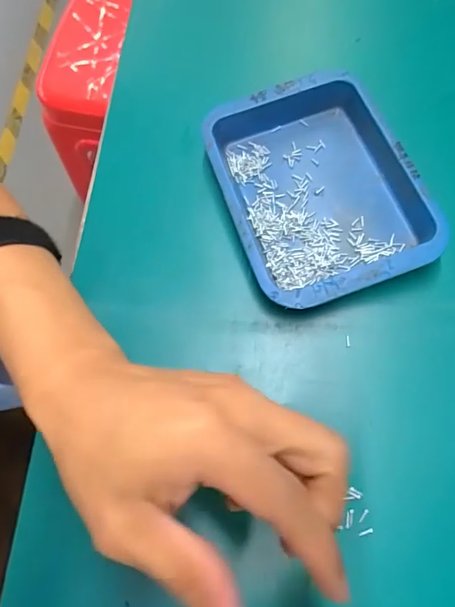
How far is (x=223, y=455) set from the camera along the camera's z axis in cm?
16.2

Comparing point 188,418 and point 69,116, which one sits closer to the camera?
point 188,418

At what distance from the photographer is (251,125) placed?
1.032 feet

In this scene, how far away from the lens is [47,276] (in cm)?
24.5

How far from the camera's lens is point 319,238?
289 mm

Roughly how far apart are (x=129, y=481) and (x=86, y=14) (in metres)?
0.800

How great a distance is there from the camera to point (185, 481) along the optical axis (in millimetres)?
166

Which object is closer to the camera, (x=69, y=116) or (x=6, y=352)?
(x=6, y=352)

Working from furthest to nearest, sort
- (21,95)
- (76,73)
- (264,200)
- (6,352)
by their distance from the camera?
(21,95)
(76,73)
(264,200)
(6,352)

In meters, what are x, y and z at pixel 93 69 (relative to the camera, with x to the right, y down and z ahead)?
(-0.208, -0.365, 0.693)

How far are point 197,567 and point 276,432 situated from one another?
0.171 ft

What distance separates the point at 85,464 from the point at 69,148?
706 mm

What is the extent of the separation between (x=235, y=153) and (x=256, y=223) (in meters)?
0.061

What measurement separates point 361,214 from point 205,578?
0.222 m

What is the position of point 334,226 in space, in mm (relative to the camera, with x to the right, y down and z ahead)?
(71, -51, 291)

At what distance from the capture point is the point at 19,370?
8.37 inches

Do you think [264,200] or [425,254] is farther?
[264,200]

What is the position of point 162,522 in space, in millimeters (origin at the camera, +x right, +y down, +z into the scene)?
(-22, 77, 168)

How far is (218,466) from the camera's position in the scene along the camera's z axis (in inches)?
6.37

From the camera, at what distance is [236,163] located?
0.314 meters

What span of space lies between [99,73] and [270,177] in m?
0.519

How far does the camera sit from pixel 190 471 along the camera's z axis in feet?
0.536

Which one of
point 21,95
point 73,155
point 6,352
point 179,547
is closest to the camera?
point 179,547
